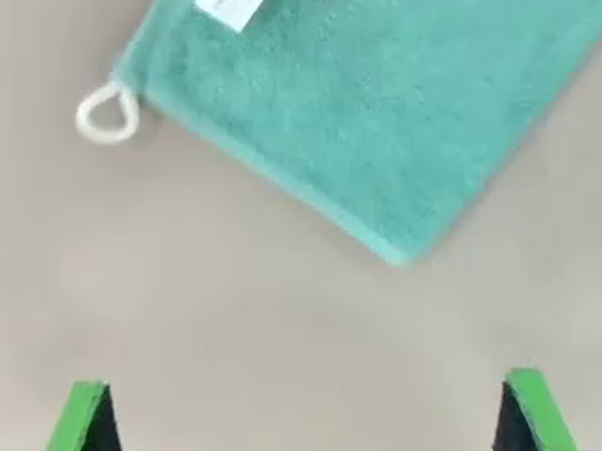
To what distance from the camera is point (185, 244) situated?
1.149 ft

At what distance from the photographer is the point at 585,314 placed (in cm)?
35.0

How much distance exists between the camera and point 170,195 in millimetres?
342

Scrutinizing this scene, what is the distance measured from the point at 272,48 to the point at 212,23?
0.102 ft

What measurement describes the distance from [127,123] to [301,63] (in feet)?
0.300

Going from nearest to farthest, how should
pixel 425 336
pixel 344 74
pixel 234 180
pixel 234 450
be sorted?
pixel 344 74, pixel 234 180, pixel 425 336, pixel 234 450

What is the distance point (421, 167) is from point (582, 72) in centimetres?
9.3

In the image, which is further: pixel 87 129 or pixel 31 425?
pixel 31 425

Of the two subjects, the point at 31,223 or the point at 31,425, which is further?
the point at 31,425

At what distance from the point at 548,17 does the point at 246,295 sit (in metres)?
0.207

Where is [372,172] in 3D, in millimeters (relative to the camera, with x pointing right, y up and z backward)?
(35, 26, -331)

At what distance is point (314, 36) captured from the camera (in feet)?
1.023

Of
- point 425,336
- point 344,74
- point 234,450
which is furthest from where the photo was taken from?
point 234,450

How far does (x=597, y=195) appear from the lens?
329 millimetres

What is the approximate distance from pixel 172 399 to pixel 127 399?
2.8 centimetres

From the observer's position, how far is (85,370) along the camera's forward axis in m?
0.379

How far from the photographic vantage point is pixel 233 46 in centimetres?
31.6

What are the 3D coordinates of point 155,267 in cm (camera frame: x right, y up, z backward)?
(-7.6, -2.2, -35.5)

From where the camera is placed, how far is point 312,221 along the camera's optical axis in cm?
34.2

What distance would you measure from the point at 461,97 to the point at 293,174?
90mm

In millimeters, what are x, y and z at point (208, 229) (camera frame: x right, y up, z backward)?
(-47, -2, -347)

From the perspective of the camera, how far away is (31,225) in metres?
0.353

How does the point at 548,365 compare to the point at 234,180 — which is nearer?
the point at 234,180
